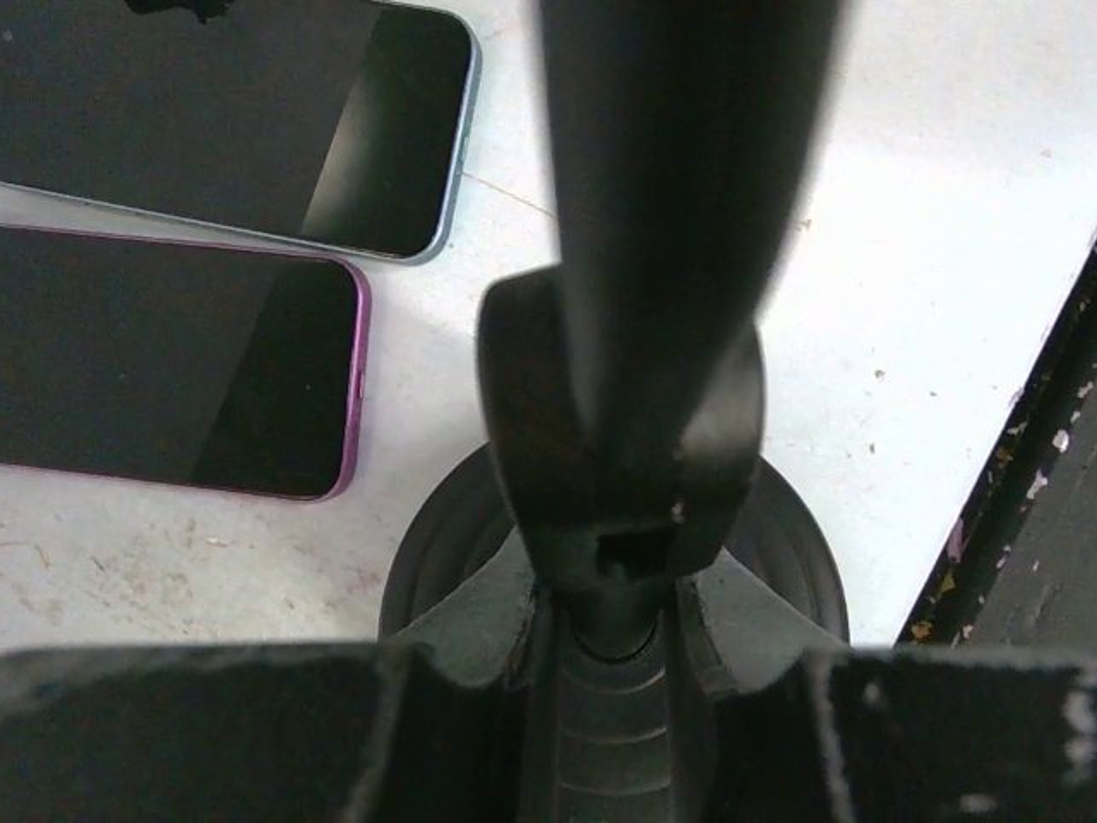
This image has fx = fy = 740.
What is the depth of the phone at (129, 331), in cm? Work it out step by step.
Actual size ≈ 6.9 cm
Opposite edges: (116, 475), (138, 240)
Size in the image = √((138 - 116)² + (475 - 240)²) = 236 px
Distance from the camera = focal length · actual size / size in the image = 740 · 6.9 / 236 = 21.6 cm
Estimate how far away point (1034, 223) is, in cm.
19.4
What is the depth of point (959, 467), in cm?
19.7
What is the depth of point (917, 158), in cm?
19.7
